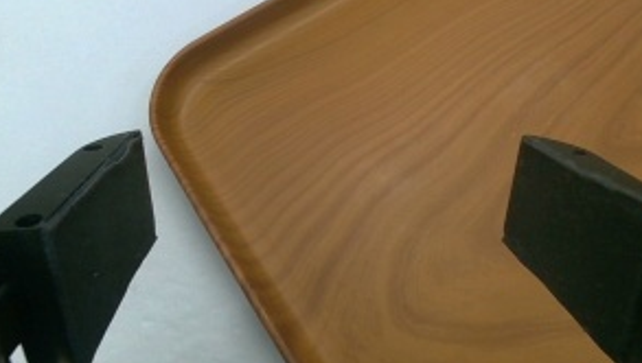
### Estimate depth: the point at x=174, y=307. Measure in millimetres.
158 millimetres or so.

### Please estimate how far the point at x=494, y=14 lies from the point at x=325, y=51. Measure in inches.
It comes to 2.8 inches.

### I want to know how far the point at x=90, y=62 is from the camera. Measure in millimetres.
Roughly 200 millimetres.

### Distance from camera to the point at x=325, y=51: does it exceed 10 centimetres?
yep

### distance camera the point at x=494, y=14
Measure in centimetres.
The camera is 19.8 centimetres from the point at x=494, y=14.

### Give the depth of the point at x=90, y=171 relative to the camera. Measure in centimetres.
Around 8.2 centimetres.

